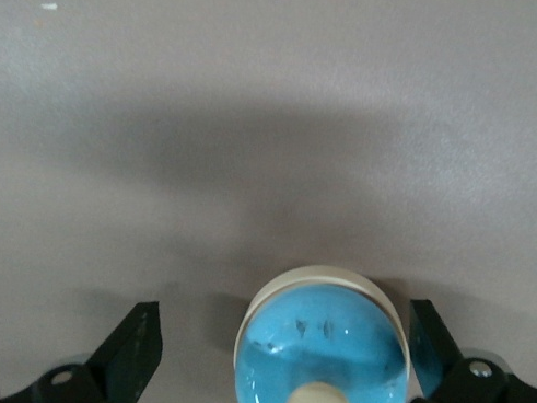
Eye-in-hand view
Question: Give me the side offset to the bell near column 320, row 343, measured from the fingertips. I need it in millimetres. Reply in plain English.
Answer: For the bell near column 320, row 343: 13 mm to the right.

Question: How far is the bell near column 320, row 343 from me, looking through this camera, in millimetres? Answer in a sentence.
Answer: It's roughly 127 mm from the lens.

